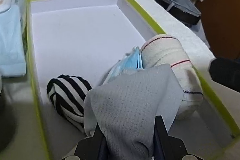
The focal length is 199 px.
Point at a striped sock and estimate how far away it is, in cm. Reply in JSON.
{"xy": [67, 93], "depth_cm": 15.3}
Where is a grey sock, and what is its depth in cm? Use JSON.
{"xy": [129, 107], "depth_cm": 10.7}
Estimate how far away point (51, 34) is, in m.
0.243
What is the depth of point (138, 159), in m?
0.096
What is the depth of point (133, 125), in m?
0.099
